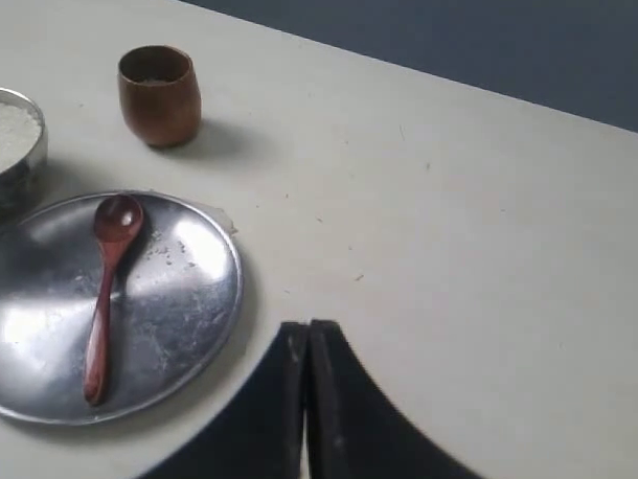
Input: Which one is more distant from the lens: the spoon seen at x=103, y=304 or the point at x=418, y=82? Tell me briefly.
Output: the point at x=418, y=82
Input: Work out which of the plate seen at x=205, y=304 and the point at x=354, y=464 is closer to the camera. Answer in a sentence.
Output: I'd say the point at x=354, y=464.
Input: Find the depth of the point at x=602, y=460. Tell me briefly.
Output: 34.8 cm.
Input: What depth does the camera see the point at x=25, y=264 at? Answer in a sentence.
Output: The depth is 39.5 cm.
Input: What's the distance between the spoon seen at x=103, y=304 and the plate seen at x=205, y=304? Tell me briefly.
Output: About 7.2 cm.
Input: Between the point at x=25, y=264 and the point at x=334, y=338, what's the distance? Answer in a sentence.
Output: I'd say 36.7 cm.
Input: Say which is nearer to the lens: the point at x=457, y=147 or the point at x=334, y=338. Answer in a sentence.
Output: That would be the point at x=334, y=338.
